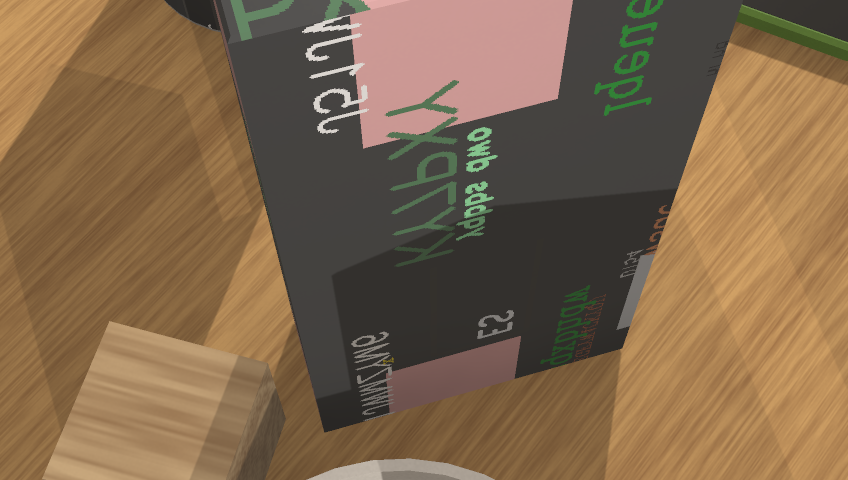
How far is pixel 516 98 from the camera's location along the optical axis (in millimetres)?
223

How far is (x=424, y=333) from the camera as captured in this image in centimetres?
30.6

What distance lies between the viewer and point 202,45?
1.339 ft

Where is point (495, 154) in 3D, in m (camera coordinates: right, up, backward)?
(0.014, 0.016, -0.239)

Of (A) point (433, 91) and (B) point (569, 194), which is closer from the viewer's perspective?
(A) point (433, 91)

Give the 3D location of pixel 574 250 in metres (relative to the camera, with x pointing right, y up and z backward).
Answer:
(0.034, -0.002, -0.288)

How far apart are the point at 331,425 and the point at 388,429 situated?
0.02m

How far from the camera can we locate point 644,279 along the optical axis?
0.32m

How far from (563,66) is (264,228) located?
0.18 m

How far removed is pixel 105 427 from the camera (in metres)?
0.30

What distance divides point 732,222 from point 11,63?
23.3cm

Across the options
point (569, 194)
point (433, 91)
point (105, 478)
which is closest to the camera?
point (433, 91)

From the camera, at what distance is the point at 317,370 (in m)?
0.31

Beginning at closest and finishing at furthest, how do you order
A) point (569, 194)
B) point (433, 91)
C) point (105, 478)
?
point (433, 91) < point (569, 194) < point (105, 478)

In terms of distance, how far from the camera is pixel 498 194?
0.831ft

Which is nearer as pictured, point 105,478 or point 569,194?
point 569,194

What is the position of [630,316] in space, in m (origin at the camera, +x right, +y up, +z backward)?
(0.055, -0.020, -0.337)

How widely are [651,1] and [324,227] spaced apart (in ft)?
0.25

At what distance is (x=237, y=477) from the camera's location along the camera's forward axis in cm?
31.0

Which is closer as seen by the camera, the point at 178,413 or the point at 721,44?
the point at 721,44

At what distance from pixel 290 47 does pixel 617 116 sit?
2.95 inches

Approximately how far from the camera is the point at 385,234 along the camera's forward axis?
0.834 feet

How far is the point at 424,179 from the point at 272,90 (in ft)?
0.16
